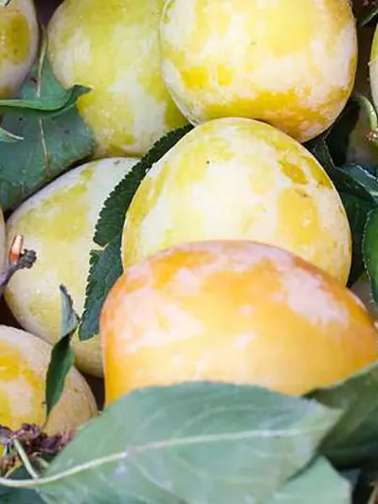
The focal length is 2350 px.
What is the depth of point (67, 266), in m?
0.529
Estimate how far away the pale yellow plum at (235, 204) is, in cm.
47.2
